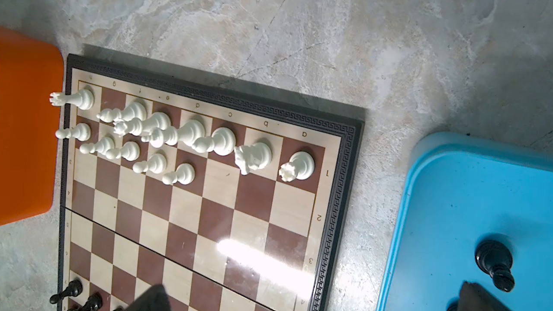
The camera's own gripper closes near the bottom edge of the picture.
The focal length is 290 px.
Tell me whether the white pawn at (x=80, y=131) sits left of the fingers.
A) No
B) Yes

B

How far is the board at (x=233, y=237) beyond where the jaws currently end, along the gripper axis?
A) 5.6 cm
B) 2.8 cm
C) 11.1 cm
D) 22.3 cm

C

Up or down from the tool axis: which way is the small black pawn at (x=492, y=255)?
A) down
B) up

A

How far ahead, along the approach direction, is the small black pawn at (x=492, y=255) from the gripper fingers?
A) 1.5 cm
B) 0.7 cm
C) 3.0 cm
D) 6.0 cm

D

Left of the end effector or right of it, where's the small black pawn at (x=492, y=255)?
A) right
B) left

A

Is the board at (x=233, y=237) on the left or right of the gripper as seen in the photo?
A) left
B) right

A

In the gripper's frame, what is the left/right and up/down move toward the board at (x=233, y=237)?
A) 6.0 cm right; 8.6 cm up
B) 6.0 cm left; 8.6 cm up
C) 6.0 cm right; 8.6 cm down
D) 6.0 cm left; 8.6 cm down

D

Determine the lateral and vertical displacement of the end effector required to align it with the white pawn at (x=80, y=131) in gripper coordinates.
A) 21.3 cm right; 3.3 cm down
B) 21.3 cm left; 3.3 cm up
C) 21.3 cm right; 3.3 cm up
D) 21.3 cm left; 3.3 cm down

D

